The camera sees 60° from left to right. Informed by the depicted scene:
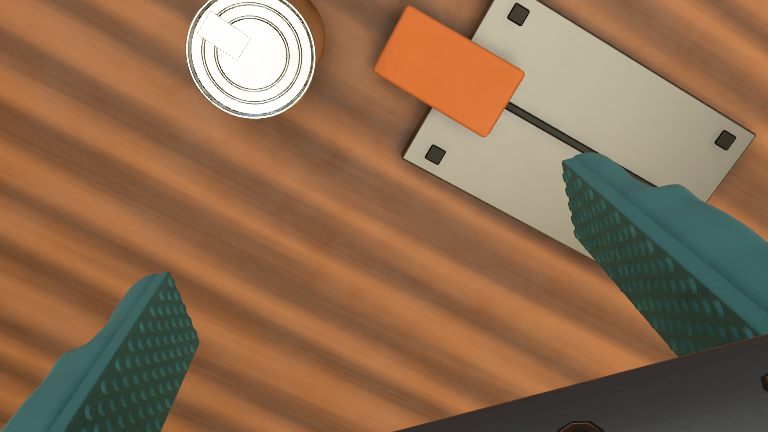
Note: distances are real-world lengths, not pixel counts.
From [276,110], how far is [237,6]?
0.184ft

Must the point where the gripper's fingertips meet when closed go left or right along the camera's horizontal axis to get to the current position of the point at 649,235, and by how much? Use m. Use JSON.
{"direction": "right", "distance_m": 0.053}

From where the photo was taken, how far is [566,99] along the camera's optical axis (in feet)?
1.53

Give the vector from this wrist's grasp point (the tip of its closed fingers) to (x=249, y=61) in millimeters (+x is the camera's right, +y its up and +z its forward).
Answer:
(-68, 92, 164)

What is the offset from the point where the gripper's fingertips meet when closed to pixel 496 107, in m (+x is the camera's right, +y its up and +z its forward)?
(0.076, 0.082, 0.248)

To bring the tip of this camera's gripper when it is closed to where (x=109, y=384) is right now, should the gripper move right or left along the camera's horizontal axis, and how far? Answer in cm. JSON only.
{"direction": "left", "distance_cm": 5.3}

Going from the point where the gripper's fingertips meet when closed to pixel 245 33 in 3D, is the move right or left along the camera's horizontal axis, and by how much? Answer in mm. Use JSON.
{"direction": "left", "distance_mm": 69}

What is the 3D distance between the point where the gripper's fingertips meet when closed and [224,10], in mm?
209

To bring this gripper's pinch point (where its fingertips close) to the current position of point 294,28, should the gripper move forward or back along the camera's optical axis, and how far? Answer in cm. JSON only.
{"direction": "forward", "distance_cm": 15.9}

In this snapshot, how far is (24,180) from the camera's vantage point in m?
0.48

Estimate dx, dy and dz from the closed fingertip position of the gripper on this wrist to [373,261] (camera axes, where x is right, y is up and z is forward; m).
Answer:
(-0.005, -0.025, 0.332)

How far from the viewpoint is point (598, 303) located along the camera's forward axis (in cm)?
53.8

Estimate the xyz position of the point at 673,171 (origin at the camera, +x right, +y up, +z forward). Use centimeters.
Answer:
(21.3, 3.3, 48.9)

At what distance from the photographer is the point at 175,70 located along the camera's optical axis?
0.46 metres

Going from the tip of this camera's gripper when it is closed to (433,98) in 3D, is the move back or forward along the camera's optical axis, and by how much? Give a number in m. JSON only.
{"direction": "forward", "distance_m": 0.257}

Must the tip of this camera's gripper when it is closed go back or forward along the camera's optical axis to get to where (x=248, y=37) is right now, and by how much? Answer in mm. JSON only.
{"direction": "forward", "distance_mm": 158}

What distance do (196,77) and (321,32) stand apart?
10.7 cm

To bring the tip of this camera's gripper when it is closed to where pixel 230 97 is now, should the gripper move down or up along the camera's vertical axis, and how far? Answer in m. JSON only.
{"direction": "up", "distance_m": 0.074}

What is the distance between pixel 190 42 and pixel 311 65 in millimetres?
63

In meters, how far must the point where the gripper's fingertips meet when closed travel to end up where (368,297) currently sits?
0.35
